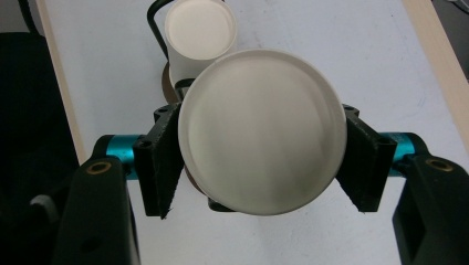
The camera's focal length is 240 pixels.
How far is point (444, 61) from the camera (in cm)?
38.2
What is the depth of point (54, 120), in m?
0.440
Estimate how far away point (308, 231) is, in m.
0.311
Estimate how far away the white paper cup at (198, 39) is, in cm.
18.0
